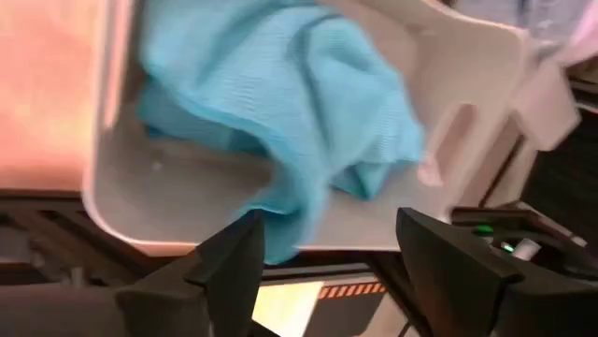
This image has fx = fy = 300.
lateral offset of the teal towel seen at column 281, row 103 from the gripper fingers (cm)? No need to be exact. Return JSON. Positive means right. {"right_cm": -2}
